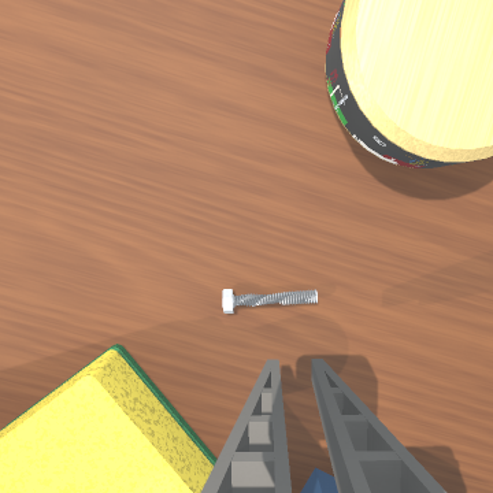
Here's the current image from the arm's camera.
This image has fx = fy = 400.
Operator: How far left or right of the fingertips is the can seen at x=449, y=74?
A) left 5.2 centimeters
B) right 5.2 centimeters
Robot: B) right 5.2 centimeters
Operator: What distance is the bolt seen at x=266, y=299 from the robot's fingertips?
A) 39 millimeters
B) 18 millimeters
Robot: A) 39 millimeters
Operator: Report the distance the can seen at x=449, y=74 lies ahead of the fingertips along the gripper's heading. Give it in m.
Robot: 0.009 meters
